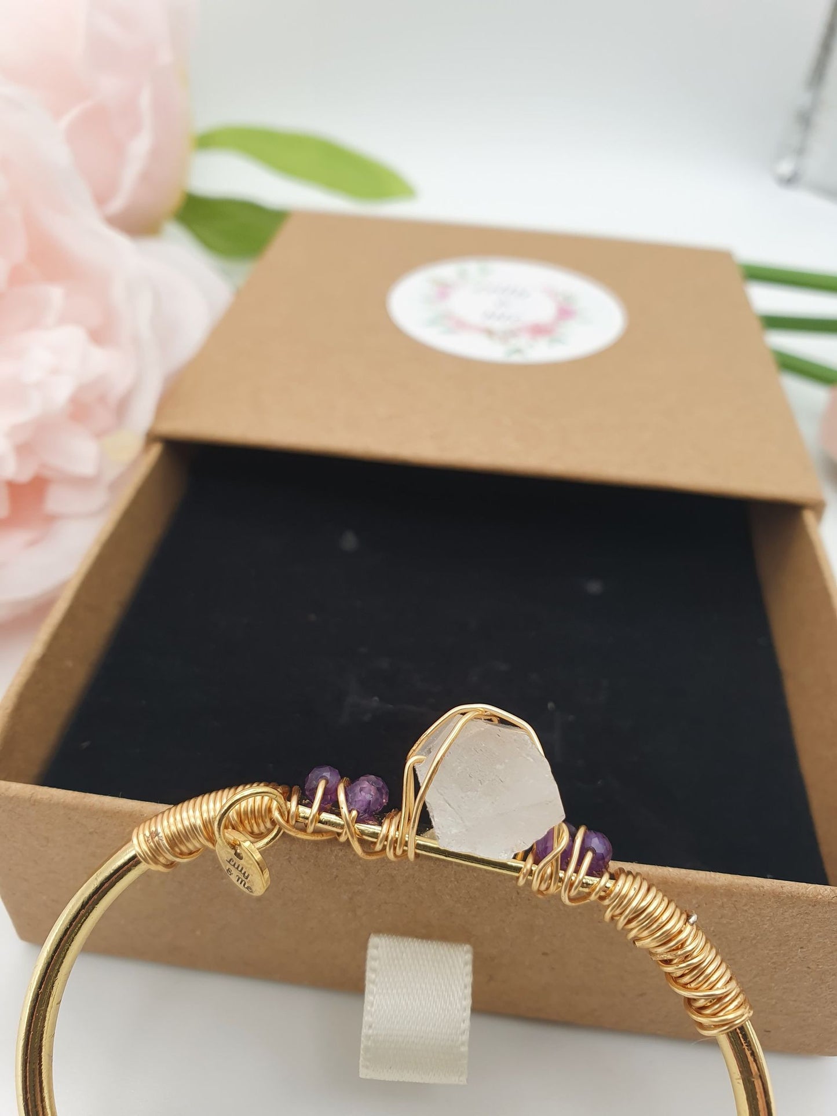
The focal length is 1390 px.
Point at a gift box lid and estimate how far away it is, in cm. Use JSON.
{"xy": [497, 361], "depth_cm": 20.7}
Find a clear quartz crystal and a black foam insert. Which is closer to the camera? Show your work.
Clear quartz crystal: at (490, 789), depth ~ 12.4 cm
Black foam insert: at (451, 626), depth ~ 17.8 cm
Compare the depths: 12.4 < 17.8
Closer: clear quartz crystal
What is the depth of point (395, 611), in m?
0.179
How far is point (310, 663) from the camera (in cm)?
17.0
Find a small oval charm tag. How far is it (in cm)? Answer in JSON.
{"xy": [242, 863], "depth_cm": 12.8}
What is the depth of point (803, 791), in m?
0.159
